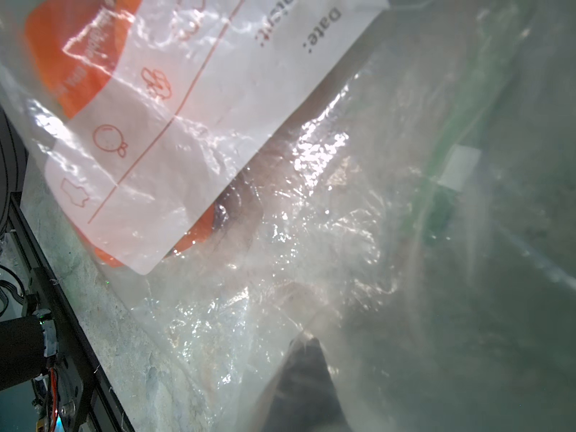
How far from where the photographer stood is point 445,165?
3.32 inches

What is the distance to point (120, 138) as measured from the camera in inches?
3.66

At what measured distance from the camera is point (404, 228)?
0.301 ft

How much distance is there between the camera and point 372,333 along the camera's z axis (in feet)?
0.340

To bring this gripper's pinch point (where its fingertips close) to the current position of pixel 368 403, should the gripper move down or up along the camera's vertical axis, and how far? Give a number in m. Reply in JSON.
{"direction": "down", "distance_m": 0.027}

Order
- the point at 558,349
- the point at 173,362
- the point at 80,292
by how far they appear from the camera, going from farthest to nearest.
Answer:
1. the point at 80,292
2. the point at 173,362
3. the point at 558,349

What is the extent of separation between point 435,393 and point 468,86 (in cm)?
10.7

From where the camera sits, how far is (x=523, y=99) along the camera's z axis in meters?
0.075

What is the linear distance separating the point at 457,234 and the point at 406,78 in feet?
0.183

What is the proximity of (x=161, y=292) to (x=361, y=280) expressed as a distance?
15.4 centimetres

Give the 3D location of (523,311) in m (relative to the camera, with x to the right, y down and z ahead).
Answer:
(0.078, 0.030, 0.077)

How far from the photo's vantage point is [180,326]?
0.172 metres

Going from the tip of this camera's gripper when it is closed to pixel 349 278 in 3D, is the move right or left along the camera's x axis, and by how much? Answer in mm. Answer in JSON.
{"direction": "right", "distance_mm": 22}

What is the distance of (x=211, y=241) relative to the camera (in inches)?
5.65

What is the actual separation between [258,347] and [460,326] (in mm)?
96

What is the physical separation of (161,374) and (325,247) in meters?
0.167

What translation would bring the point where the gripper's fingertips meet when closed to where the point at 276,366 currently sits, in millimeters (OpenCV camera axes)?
(-11, 24, 33)

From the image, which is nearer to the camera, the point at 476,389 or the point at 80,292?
the point at 476,389

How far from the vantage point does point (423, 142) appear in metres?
0.086

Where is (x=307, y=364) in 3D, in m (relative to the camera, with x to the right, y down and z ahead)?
(0.007, 0.044, 0.078)

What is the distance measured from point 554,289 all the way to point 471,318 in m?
0.025

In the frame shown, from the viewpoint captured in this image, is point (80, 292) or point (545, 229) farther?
point (80, 292)

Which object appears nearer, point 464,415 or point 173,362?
point 464,415

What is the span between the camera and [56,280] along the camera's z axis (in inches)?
12.06

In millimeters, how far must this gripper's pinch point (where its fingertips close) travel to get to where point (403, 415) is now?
49

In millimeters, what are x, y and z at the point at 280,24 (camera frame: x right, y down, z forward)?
(-2, -55, 74)

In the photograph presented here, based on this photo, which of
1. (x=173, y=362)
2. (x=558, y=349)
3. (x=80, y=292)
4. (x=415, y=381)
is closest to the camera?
(x=558, y=349)
